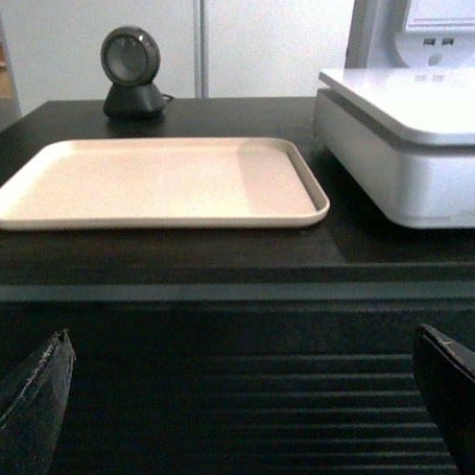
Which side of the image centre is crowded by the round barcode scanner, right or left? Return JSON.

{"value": "left"}

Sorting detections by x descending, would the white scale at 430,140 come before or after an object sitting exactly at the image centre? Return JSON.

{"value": "before"}

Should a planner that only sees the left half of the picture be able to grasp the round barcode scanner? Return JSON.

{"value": "yes"}

